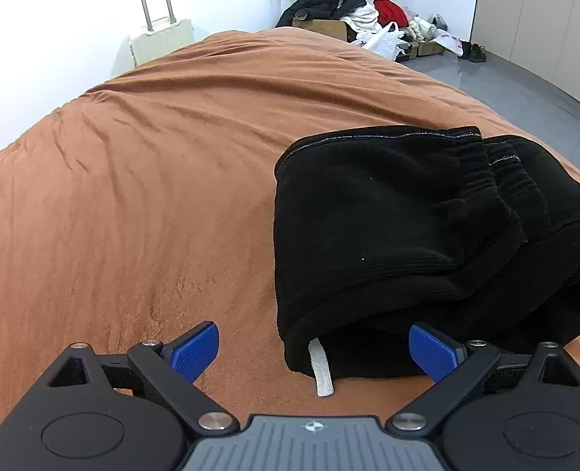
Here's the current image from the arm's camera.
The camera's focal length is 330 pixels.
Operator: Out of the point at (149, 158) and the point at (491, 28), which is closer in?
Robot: The point at (149, 158)
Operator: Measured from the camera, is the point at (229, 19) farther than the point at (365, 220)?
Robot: Yep
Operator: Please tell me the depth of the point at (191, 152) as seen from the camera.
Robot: ~49.3 cm
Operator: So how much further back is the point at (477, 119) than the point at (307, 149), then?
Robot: ~19.4 cm
